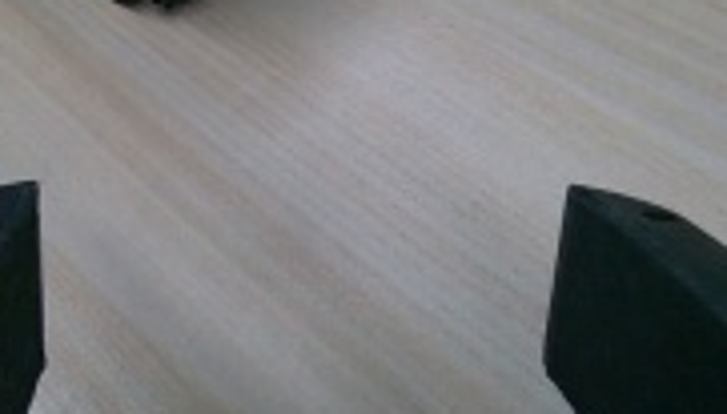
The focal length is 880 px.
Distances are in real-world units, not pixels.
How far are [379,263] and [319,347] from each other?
17 millimetres

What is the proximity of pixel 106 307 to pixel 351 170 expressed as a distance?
1.83 inches

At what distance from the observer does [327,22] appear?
16.5 centimetres

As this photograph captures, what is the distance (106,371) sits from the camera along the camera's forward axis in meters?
0.13

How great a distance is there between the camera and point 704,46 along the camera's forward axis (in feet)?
0.53

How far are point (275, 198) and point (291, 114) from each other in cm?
1.8

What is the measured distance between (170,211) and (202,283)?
1.5cm

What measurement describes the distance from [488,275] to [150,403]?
0.180ft

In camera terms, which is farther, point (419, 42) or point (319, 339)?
point (419, 42)

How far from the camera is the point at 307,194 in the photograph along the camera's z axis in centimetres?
14.6

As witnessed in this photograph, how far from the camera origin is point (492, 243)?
0.14 meters

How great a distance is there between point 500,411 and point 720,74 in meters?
0.07

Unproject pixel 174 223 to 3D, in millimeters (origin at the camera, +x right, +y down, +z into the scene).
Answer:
(-32, 3, 143)

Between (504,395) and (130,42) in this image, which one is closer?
(504,395)

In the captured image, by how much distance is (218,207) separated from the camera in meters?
0.14

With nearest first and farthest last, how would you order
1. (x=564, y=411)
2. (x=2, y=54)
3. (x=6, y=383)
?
(x=6, y=383) < (x=564, y=411) < (x=2, y=54)

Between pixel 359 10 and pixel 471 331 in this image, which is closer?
pixel 471 331

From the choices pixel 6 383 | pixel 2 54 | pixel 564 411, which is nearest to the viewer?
pixel 6 383

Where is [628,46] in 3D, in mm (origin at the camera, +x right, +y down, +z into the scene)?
(46, -28, 163)

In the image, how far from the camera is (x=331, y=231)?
0.469 ft

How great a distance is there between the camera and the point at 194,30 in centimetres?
16.4

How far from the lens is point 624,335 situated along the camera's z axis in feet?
0.29

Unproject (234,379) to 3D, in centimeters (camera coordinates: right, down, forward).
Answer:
(-1.9, 2.6, 13.0)
